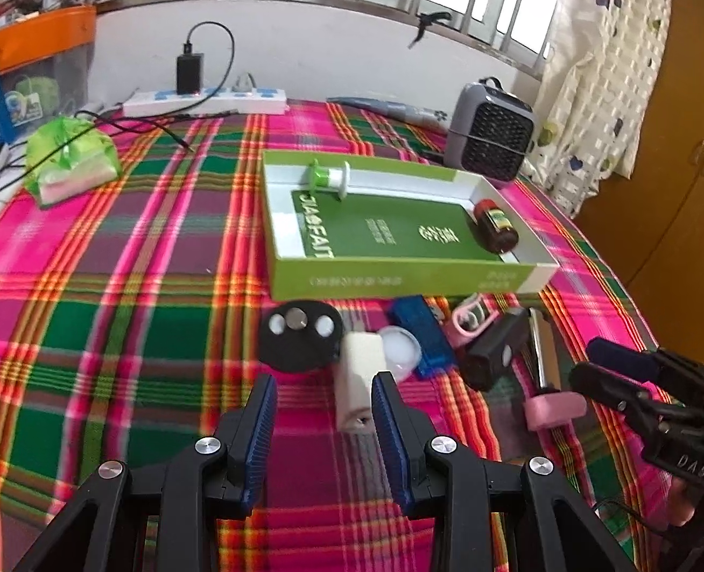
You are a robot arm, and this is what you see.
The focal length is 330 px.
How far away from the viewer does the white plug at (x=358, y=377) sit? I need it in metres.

0.139

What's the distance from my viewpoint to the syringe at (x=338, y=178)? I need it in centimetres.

27.2

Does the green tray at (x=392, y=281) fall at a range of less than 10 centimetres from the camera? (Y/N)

N

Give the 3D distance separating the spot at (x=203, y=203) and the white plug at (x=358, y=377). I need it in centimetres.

19.9

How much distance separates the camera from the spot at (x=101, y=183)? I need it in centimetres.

24.1

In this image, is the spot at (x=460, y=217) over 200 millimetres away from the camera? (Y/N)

Y

